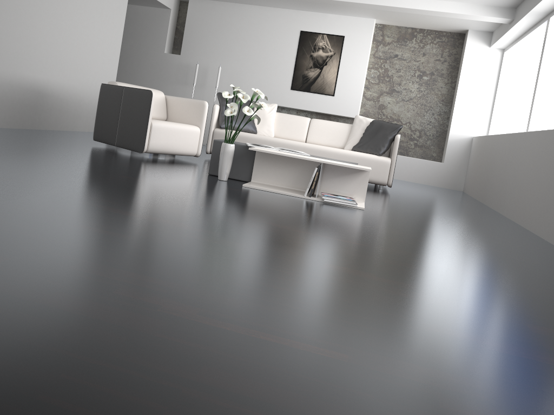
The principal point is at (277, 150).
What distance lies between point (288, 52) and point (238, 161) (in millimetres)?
4315

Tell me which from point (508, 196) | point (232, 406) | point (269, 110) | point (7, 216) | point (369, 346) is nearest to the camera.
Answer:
point (232, 406)

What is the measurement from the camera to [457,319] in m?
1.53

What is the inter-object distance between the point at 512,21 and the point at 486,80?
1380mm

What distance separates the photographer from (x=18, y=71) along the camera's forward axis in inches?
208

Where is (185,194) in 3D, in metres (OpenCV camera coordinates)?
(-0.57, 0.28, 3.00)

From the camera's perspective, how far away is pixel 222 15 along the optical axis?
27.2 feet

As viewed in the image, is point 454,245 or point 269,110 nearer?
point 454,245

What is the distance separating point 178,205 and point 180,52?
6301 millimetres

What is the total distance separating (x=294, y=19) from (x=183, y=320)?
7321 mm

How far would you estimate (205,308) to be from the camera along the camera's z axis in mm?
1285

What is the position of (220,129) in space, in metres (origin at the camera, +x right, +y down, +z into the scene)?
(-0.68, -0.25, 5.74)

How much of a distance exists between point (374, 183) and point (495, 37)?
3.38 metres

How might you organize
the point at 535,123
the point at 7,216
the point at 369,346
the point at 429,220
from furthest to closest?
the point at 535,123, the point at 429,220, the point at 7,216, the point at 369,346

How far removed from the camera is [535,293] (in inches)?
79.6

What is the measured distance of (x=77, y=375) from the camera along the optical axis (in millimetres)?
880

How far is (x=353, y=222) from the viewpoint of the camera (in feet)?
9.81

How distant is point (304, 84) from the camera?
7.97 m

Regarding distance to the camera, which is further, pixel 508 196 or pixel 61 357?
pixel 508 196

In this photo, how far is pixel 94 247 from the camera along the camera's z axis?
1.64 meters

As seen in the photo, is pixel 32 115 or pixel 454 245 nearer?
pixel 454 245

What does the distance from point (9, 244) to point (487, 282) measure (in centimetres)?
187

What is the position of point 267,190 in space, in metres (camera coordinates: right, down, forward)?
(-0.07, 0.32, 3.76)
